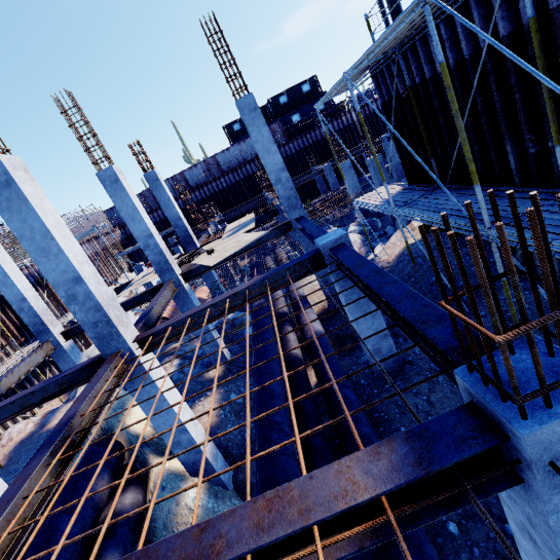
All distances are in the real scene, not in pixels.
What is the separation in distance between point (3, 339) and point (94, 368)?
13.8m

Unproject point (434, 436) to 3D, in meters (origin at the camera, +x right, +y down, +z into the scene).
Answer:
(0.98, 0.99, 2.16)

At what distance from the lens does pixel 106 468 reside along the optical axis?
7828 mm

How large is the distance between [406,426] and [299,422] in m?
1.99

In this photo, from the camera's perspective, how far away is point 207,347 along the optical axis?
12457mm

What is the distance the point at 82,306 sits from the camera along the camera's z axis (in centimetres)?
643

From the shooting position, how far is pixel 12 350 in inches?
660

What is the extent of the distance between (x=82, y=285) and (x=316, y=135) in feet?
105

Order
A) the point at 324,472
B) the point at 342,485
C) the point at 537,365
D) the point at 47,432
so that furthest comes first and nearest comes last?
the point at 47,432 > the point at 324,472 > the point at 342,485 > the point at 537,365

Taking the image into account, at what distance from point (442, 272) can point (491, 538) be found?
6275 mm

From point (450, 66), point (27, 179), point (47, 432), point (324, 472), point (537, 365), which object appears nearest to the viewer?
point (537, 365)

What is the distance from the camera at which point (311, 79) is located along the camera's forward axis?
3634 cm

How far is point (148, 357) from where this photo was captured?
7282mm

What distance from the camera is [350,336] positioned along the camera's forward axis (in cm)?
1056

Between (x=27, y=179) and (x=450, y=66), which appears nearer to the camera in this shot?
(x=27, y=179)

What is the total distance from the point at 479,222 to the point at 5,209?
29.2 ft

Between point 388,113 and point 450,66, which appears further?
point 388,113

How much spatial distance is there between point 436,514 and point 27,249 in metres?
7.18

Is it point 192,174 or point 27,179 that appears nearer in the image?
point 27,179

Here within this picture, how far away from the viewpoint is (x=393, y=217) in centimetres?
1677

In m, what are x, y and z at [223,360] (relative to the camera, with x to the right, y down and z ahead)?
(-2.17, 3.04, 12.68)

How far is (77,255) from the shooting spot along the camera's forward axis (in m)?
6.43

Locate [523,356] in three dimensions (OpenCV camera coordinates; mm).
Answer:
(1591, 490, 2208)
